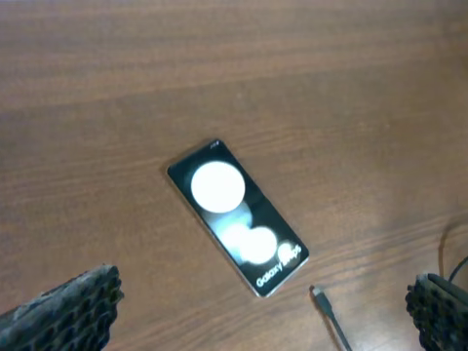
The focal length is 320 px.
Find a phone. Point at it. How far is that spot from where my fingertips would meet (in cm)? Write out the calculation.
Where the fingertips would meet: at (268, 288), depth ≈ 9.5 cm
Phone: at (267, 253), depth ≈ 32.5 cm
Ahead = object depth - fingertip depth = 32.5 - 9.5 = 23.0 cm
Right of the fingertips ≈ -0.3 cm
Down from the fingertips ≈ 4.5 cm
Straight-line distance = sqrt(ahead^2 + right^2 + down^2) = sqrt(23.0^2 + (-0.3)^2 + 4.5^2) = 23.4 cm
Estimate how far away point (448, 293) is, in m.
0.082
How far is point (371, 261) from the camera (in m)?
0.359
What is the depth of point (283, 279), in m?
0.320
